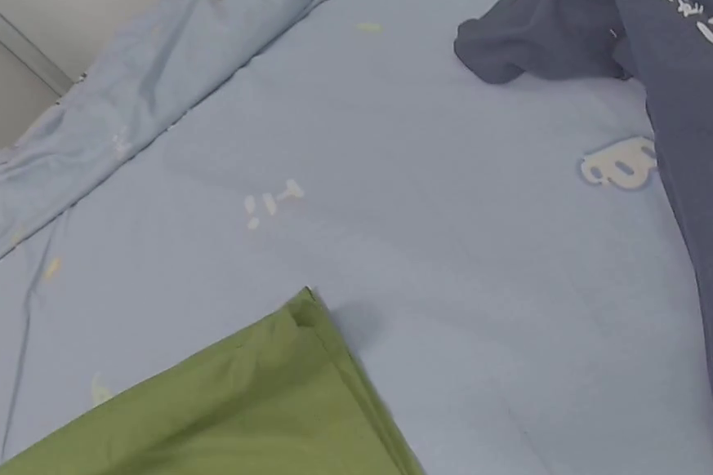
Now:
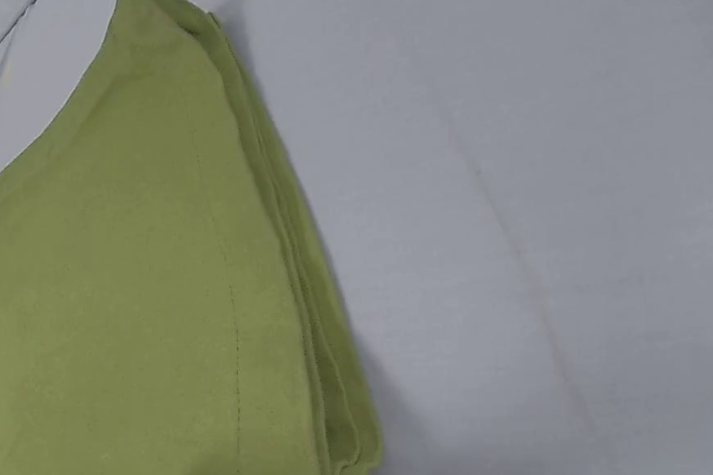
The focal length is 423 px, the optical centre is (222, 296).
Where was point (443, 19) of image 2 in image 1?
[490, 320]
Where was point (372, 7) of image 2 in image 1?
[438, 305]
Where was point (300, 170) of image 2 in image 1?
[400, 429]
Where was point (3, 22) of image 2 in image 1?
[39, 216]
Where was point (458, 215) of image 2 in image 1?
[515, 460]
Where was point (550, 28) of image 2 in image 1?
[560, 328]
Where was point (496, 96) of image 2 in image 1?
[530, 379]
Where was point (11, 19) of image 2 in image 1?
[47, 216]
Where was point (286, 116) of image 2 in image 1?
[382, 386]
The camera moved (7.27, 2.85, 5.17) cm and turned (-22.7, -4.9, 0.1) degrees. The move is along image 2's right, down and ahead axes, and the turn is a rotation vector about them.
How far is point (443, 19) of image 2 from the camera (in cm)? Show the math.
Same point in image 1: (490, 320)
Lens distortion: too large to triangulate
Depth by eye ≈ 10.6 cm
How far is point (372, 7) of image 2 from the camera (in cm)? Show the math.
Same point in image 1: (438, 305)
Lens distortion: too large to triangulate
Depth by eye ≈ 12.3 cm
